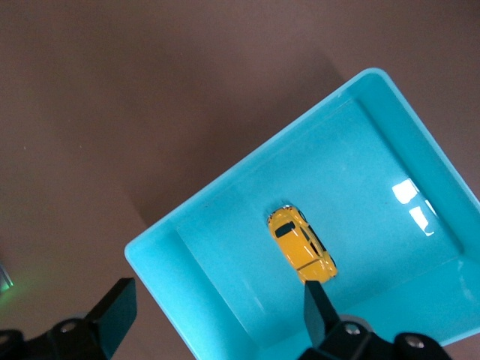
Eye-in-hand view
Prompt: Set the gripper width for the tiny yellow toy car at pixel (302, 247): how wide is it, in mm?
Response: roughly 44 mm

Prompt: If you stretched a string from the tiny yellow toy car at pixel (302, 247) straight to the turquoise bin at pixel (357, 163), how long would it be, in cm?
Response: roughly 11.9 cm

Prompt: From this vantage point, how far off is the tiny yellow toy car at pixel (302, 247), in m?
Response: roughly 0.337 m

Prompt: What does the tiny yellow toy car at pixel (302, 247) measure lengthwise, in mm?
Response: roughly 101 mm

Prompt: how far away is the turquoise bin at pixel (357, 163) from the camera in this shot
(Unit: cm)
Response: roughly 34.2 cm

